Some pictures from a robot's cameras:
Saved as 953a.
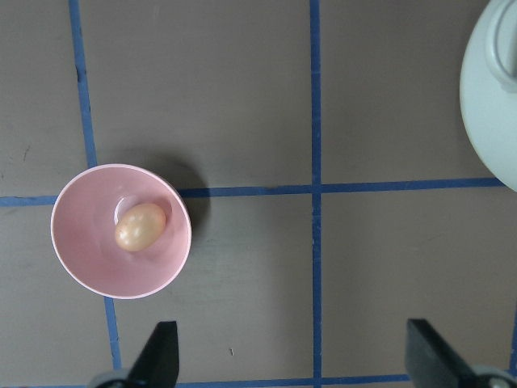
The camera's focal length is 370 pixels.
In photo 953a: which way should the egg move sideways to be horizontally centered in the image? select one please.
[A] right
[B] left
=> A
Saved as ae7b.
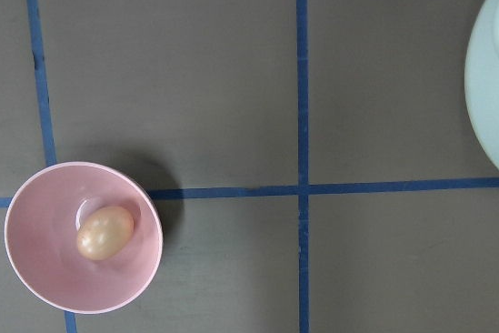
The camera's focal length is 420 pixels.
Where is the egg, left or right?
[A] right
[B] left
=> B
